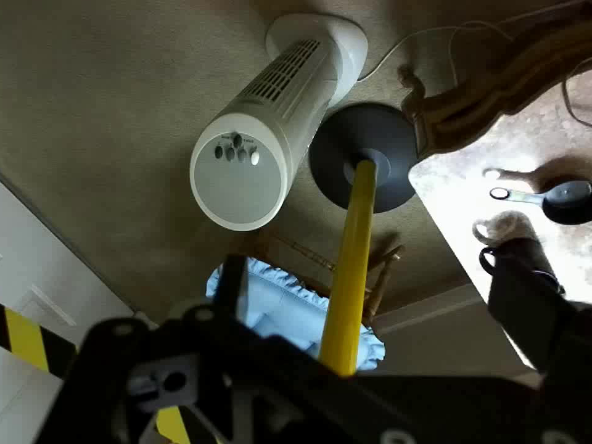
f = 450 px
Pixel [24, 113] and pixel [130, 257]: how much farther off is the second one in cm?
29 centimetres
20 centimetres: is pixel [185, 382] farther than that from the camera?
no
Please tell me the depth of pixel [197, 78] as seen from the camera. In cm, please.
131 centimetres
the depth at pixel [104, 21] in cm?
126 centimetres
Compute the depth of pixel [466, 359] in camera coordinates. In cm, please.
153 centimetres
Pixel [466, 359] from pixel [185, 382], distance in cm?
160 centimetres
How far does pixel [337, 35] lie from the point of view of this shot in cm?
115 centimetres
